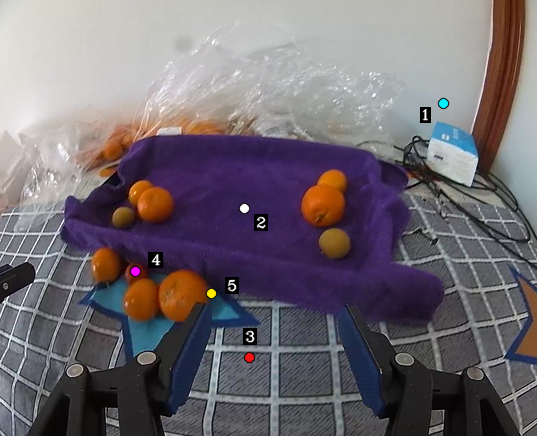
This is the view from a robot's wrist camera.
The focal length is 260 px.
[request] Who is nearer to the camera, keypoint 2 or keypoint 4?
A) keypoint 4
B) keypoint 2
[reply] A
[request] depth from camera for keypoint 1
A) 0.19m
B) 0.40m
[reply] B
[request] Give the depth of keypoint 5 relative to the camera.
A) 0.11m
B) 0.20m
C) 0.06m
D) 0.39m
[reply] B
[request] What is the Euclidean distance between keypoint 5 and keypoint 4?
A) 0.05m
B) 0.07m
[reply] B
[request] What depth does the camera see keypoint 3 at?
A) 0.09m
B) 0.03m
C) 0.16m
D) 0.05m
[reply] C
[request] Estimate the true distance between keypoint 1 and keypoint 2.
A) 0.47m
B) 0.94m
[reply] A
